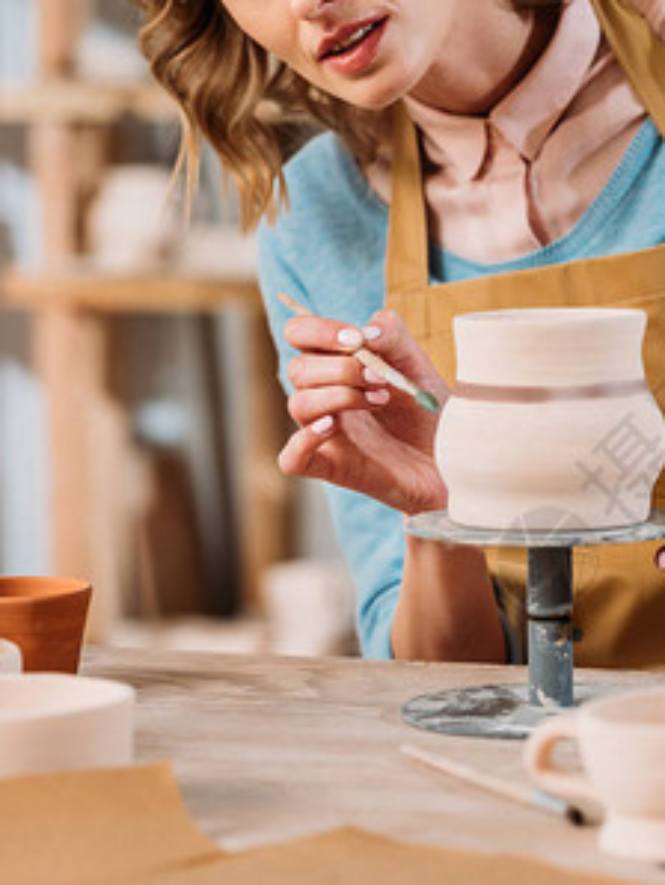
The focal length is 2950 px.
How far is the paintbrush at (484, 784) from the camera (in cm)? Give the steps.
Opposite edges: (401, 746), (587, 820)
Real size across the view ≈ 9.1 cm
Size in the image = √((587 − 401)² + (820 − 746)²) = 200 px
Distance = focal length × real size ÷ size in the image = 2950 × 9.1 ÷ 200 = 134.2 cm
